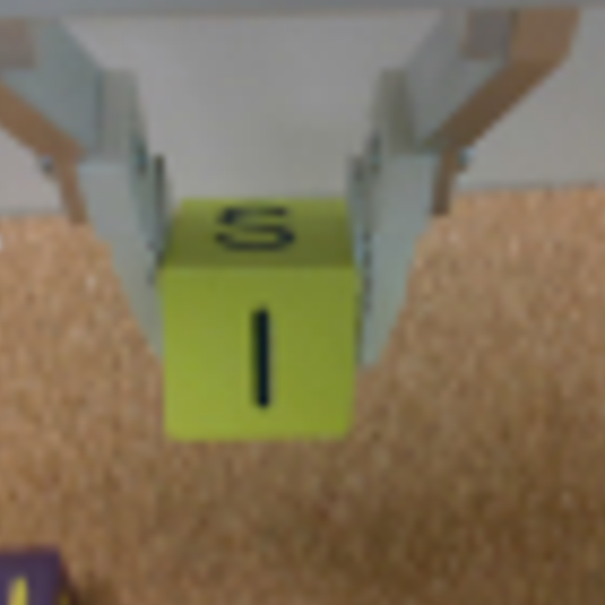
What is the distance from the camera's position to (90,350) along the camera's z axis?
328 mm

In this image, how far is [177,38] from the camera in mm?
336

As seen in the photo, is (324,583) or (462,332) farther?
(462,332)

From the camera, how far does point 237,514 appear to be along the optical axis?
0.955ft

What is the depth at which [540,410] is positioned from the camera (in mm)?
321

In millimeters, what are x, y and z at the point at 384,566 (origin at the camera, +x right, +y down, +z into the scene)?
(25, 82, 282)

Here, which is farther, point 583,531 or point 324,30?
point 324,30

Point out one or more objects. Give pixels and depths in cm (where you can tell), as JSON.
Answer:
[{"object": "small bright yellow plastic cube", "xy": [254, 332]}, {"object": "speckled cork tabletop", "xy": [488, 531], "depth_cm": 29.1}]

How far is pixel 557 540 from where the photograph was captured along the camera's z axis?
29.1 cm

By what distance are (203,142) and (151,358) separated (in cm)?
9.6

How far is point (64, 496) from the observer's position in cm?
29.2

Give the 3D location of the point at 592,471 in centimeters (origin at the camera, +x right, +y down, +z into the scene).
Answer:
(9.7, 5.7, 30.7)

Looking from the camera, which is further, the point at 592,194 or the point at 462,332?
the point at 592,194

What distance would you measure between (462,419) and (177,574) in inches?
4.36

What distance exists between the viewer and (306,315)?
0.524 ft

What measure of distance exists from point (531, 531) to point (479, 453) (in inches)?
1.21

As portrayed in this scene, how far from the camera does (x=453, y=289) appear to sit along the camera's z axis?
1.163 feet

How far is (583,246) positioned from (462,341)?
0.074m
